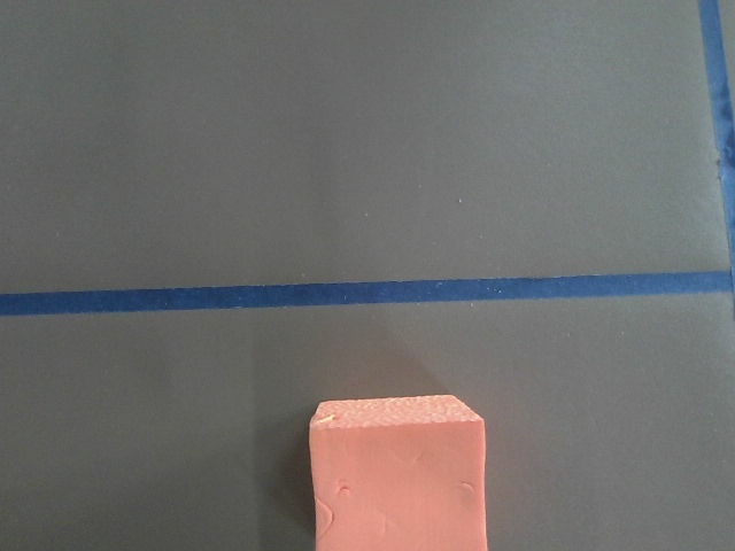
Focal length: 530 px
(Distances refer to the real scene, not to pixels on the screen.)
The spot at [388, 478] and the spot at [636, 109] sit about 0.20 metres from each other.
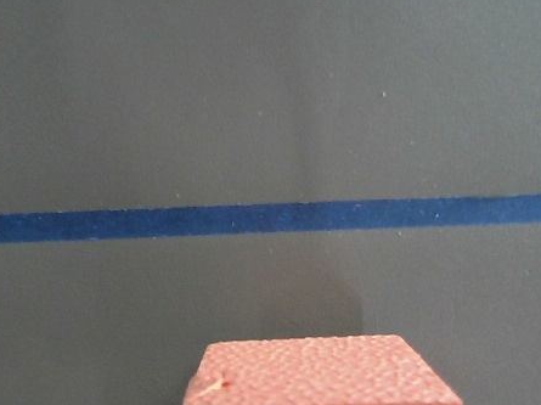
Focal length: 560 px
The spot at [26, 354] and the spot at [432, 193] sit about 0.15 metres from each other.
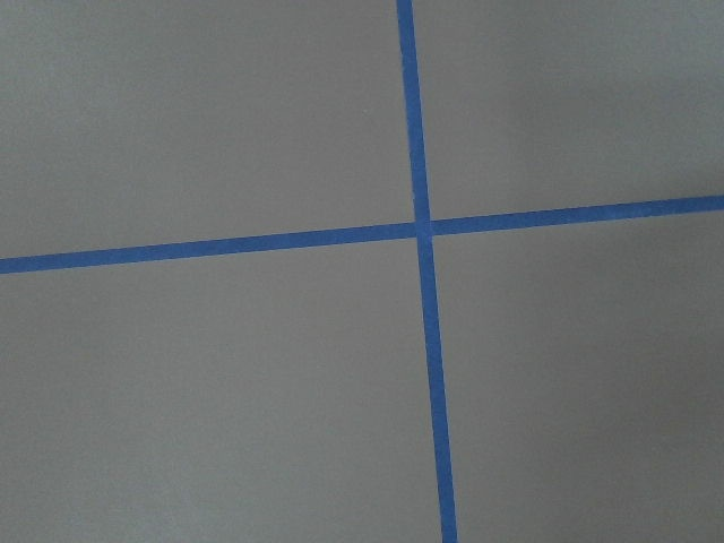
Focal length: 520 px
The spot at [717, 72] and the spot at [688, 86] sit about 0.02 metres from each other.
